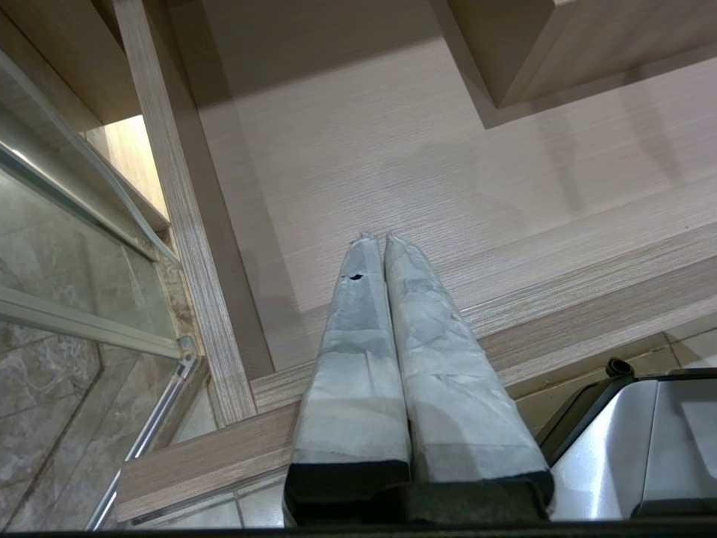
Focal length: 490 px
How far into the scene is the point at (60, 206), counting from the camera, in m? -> ~0.392 meters
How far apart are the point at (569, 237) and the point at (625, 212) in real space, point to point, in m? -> ~0.054 meters
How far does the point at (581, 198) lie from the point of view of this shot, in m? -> ~0.397 meters
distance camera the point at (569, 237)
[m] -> ~0.387 meters
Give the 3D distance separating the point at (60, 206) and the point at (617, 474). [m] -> ~0.484 meters
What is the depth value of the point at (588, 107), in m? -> ~0.417 meters
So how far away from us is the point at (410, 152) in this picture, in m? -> ~0.399 meters
